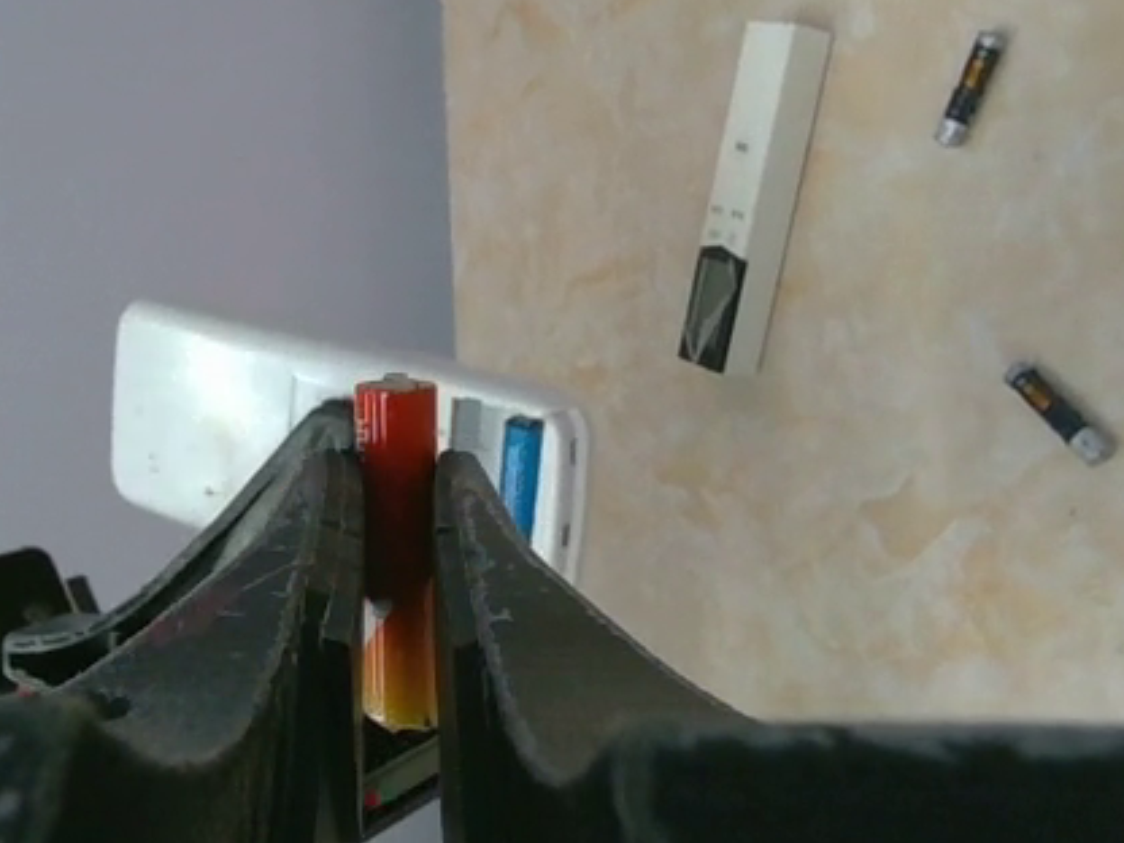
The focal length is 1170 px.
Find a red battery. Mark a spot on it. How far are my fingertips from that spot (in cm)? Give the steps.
Where the fingertips would meet: pixel (398, 477), depth ≈ 14.9 cm
Red battery: pixel (393, 401), depth ≈ 14.0 cm
Forward = object depth − fingertip depth = 14.0 − 14.9 = -0.9 cm
Right of the fingertips ≈ 0.0 cm
Down from the fingertips ≈ -1.0 cm
Distance = √(forward² + right² + down²) = √((-0.9)² + 0.0² + (-1.0)²) = 1.3 cm
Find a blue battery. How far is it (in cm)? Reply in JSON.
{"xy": [520, 436], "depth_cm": 22.4}
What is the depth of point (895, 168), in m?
0.46
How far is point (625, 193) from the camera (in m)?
0.61
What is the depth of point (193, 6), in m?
0.77
